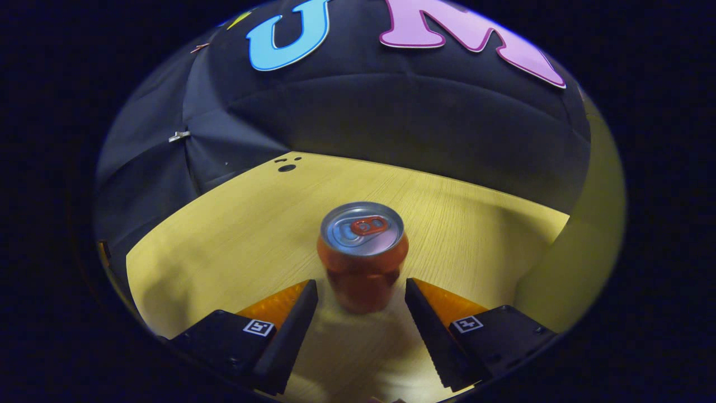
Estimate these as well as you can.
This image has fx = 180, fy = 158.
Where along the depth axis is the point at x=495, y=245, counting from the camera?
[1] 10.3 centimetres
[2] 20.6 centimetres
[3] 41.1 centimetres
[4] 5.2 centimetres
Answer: 2
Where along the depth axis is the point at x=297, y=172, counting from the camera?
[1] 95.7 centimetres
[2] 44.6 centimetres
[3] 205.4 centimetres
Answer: 2
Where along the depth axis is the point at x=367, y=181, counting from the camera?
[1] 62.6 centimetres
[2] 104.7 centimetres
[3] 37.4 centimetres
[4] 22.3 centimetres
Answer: 3
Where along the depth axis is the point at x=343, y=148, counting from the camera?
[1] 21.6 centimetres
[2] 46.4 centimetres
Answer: 2
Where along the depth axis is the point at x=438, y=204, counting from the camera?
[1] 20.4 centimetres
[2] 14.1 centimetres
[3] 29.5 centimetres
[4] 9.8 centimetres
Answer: 3
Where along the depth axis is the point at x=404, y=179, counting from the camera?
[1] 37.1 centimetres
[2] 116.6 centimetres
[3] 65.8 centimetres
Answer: 1
